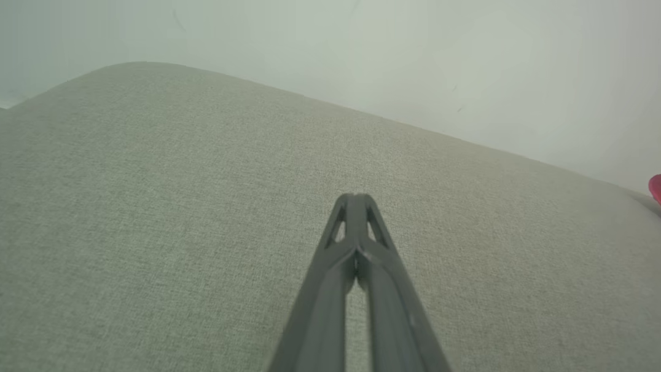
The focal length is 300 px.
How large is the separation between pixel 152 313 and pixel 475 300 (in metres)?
0.212

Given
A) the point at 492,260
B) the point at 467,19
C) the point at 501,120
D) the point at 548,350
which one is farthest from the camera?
the point at 501,120

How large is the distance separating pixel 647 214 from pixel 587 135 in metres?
0.296

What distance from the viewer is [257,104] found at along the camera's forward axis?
384 mm

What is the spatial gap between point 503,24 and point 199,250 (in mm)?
642

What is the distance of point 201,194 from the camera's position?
0.236m

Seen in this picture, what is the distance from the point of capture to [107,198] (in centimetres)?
21.6

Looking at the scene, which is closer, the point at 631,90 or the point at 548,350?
the point at 548,350

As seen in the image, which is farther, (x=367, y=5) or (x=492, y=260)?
(x=367, y=5)

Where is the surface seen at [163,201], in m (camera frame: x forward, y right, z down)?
(0.224, -0.123, 0.011)

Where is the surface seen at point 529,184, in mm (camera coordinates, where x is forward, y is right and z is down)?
(384, 269, -2)

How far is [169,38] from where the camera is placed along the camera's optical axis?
1.985 ft

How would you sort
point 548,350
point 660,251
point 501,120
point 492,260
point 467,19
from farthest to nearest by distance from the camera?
point 501,120, point 467,19, point 660,251, point 492,260, point 548,350

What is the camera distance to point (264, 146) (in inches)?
11.90

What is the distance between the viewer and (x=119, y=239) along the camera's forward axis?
7.61 inches

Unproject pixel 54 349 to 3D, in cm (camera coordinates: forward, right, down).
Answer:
(14.1, -13.4, 8.0)

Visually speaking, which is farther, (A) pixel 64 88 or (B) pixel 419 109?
(B) pixel 419 109

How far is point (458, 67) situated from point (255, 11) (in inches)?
16.14

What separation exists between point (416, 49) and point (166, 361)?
61.7cm

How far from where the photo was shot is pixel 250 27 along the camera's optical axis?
583mm

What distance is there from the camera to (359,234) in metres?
0.086

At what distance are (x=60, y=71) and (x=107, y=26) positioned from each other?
0.562ft

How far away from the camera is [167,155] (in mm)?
264
